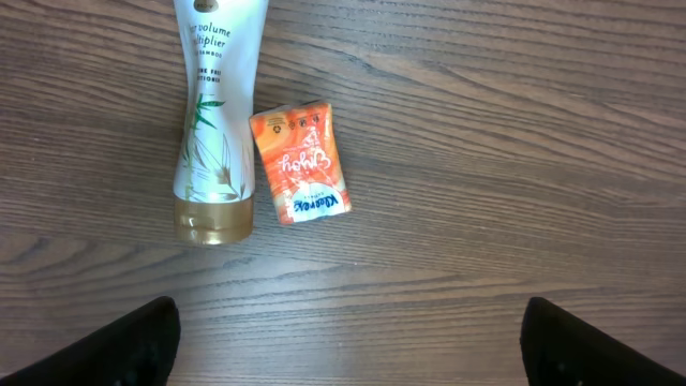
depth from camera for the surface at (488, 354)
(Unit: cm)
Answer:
The surface at (488, 354) sits about 34.7 cm away.
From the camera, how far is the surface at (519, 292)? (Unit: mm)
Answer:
Its depth is about 325 mm.
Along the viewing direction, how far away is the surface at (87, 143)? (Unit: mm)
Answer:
The surface at (87, 143) sits about 225 mm away.
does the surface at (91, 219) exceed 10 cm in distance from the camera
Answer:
Yes.
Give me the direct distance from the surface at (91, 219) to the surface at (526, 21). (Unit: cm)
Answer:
Just about 33.5 cm.
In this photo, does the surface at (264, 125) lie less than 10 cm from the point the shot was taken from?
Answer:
No.
